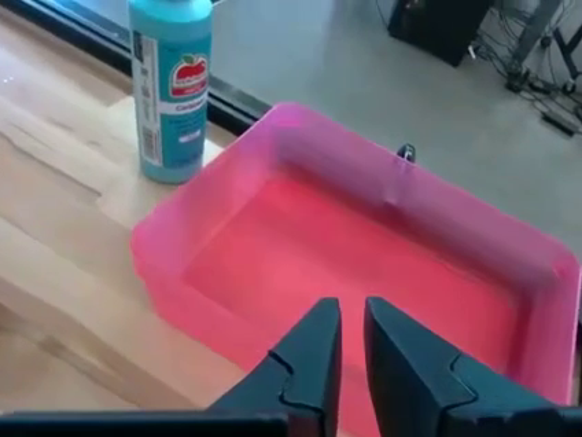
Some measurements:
1. After a horizontal flip of this photo, the blue bottle near <170, 22> would be on which side of the gripper: right or left?
Right
2. The blue bottle near <170, 22> should sit in the middle of the final image. Trimming is not allowed, only adding canvas: which side, left or right?
Left
